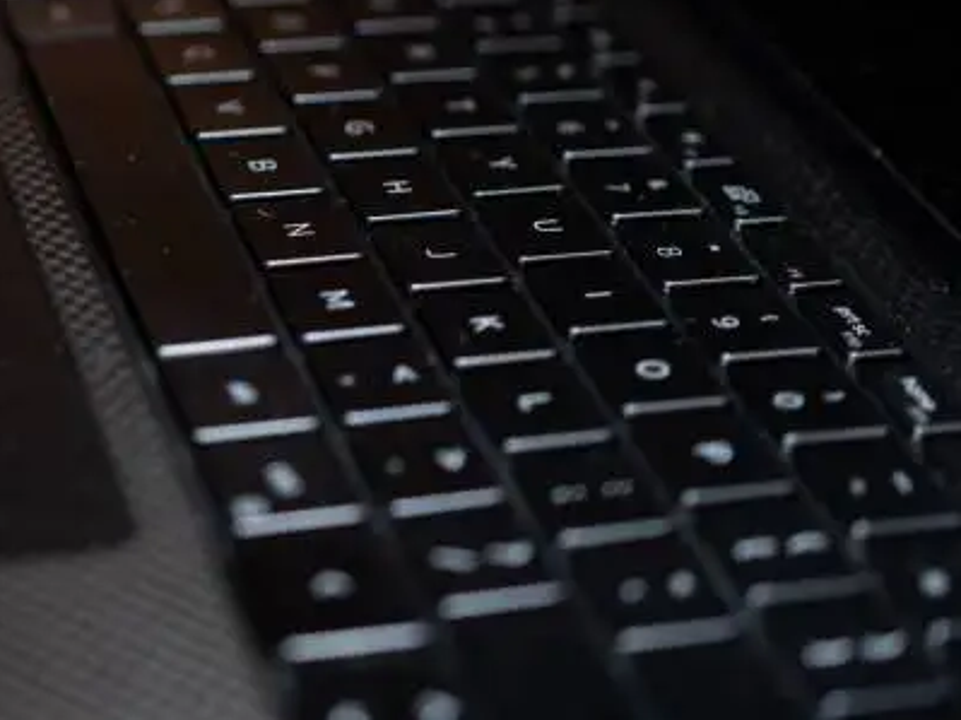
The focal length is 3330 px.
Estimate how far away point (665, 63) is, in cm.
39.7
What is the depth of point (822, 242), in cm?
36.5
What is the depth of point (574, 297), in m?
0.348
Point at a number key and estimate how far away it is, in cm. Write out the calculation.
Location: (740, 323)
Opposite edges: (670, 302), (817, 345)
Apparent size = sqrt((817 - 670)^2 + (345 - 302)^2) = 153 px
True size: about 1.6 cm
Distance = focal length * true size / apparent size = 3330 * 1.6 / 153 = 34.8 cm
